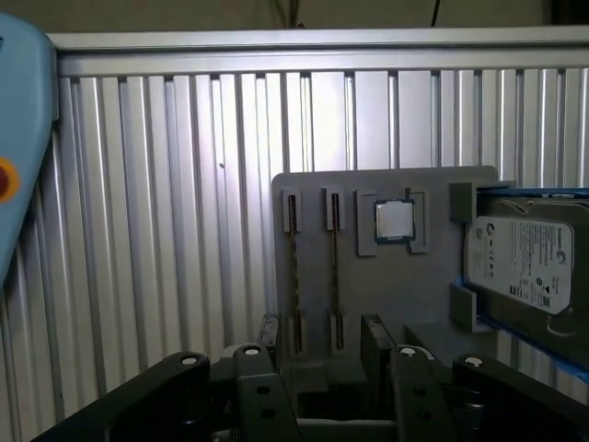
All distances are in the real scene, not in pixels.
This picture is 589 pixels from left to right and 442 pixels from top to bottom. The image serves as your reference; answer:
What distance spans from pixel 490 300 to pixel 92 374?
357mm

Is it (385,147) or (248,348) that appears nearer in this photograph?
(248,348)

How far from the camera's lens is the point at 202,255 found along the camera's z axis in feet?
1.081

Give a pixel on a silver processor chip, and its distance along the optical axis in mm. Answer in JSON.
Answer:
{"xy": [394, 222], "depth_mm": 317}

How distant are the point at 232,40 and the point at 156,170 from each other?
0.130m

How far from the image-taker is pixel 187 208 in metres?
0.325

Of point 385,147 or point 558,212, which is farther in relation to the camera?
point 385,147

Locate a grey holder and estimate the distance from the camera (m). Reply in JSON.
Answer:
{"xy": [386, 296], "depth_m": 0.334}

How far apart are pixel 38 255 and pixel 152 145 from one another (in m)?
0.143

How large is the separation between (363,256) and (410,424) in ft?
0.845

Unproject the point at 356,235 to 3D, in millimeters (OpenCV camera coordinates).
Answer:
(55, 9, 325)

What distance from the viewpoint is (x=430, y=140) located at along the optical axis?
33.0 cm

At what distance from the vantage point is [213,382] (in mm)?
103

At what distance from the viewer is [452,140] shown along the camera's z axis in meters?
0.331

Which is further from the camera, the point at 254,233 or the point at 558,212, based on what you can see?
the point at 254,233

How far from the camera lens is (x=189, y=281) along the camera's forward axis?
33.1 cm

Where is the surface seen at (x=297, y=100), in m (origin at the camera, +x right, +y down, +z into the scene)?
(0.002, -0.110, 0.322)

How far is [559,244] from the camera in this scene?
0.222 m

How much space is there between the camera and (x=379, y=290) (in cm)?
33.3
